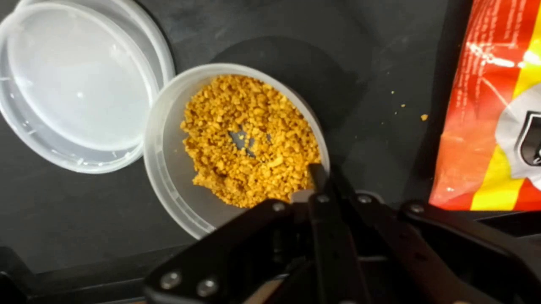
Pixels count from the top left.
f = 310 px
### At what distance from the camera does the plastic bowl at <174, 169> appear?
About 0.201 metres

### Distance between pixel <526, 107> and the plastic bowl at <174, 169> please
About 0.197 metres

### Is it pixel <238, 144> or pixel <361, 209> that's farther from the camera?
Pixel <238, 144>

